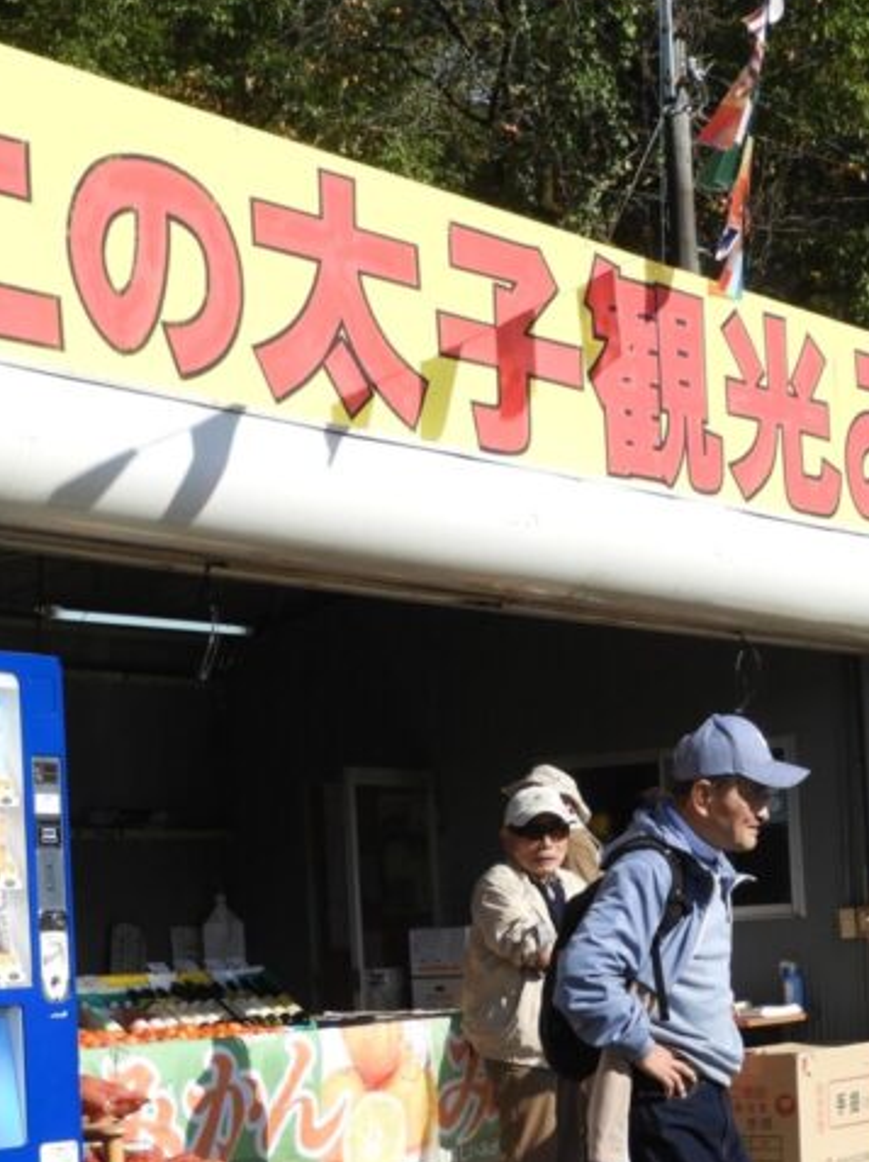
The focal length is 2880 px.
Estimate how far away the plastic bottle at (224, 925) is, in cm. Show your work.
Endpoints: (221, 891), (226, 969)
Physical size ≈ 29.6 cm
Apparent size = √((226 - 221)² + (969 - 891)²) = 78 px
Distance = focal length · physical size / apparent size = 2880 · 29.6 / 78 = 1092.9 cm
